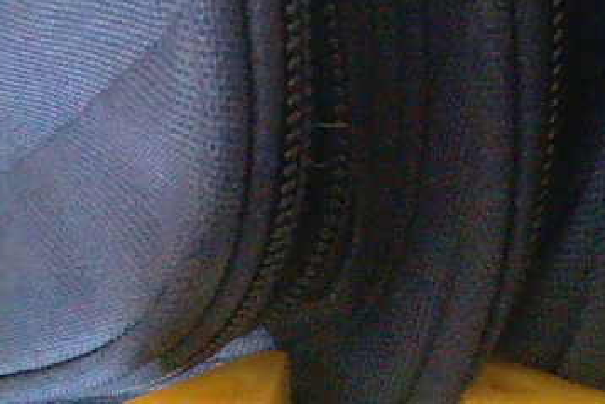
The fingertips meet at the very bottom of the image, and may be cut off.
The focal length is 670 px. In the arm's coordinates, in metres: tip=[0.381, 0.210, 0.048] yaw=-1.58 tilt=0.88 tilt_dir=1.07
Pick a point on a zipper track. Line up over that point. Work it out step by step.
Zipper track: at (551, 124)
Where the gripper would land: (365, 387)
Gap right in the image ≈ 0.029 m
Gap up in the image ≈ 0.037 m
Image right, in the arm's axes = (cos(yaw), sin(yaw)) = (cos(-1.58), sin(-1.58)) = (-0.009, -1.000)
Image up, in the arm's axes = (-sin(yaw), cos(yaw)) = (1.000, -0.009)
Move = gap right × image right + gap up × image up = 0.029 × (-0.009, -1.000) + 0.037 × (1.000, -0.009) = (0.037, -0.029) m
Goal = tip + move = (0.381, 0.210) + (0.037, -0.029) = (0.418, 0.181) m
Length of the move = √(0.037² + (-0.029)²) = 0.047 m
Lined up before moving (within 0.02 m)? 0.047 ≥ 0.02, so no
